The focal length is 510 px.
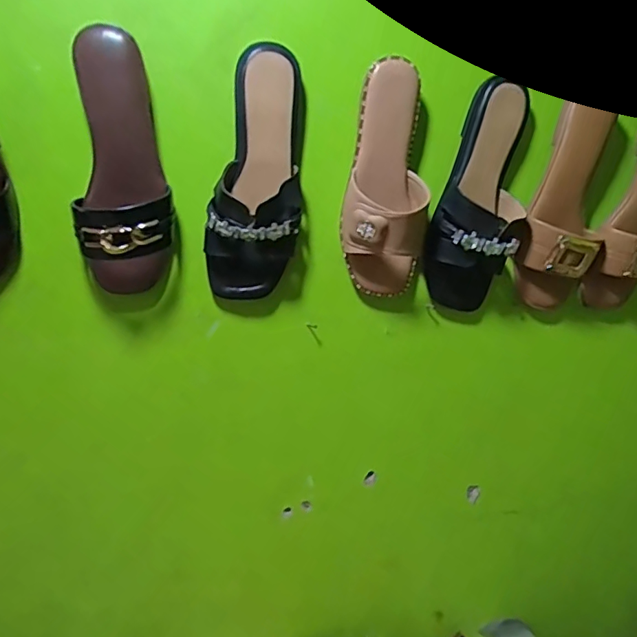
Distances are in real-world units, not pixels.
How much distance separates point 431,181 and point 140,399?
0.43 metres

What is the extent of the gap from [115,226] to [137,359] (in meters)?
0.18

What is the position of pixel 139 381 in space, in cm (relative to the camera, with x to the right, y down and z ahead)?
(-21.8, 7.6, 61.3)

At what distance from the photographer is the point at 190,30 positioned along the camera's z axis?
1.640 ft

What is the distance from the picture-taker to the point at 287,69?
50.3 centimetres

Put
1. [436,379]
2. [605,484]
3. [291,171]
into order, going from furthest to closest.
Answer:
1. [605,484]
2. [436,379]
3. [291,171]

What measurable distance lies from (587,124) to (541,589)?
664 mm

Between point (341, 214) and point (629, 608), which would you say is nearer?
point (341, 214)

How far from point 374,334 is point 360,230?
0.428 ft

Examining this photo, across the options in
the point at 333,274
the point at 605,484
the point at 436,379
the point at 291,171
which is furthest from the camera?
the point at 605,484

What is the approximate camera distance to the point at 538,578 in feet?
2.50

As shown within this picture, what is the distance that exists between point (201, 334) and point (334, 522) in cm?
32.3

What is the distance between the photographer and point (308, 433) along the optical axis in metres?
0.64

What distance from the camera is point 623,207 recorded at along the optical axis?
0.61m

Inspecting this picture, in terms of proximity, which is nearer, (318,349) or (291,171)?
(291,171)

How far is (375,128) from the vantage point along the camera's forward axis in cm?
53.2

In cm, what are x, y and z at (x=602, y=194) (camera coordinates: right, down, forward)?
(35.0, -15.3, 62.3)

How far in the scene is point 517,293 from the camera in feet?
2.06

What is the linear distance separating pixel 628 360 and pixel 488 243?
0.893 ft

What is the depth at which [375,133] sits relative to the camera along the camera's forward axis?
1.751 ft

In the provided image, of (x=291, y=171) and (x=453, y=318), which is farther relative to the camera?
(x=453, y=318)

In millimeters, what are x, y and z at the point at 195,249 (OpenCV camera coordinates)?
(-130, -73, 537)

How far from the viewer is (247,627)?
69.3 cm
